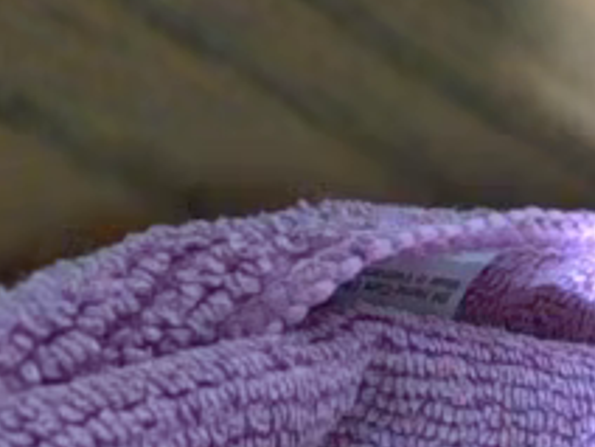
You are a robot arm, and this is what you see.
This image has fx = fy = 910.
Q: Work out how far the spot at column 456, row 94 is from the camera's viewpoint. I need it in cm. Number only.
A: 10.1
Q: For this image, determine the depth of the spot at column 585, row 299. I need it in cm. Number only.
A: 10.9
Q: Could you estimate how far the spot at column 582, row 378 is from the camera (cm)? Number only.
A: 9.7
